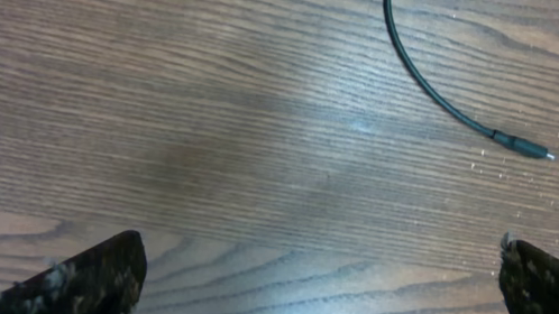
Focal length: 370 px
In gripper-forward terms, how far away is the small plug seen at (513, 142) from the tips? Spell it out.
thirteen centimetres
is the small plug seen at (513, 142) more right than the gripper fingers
yes
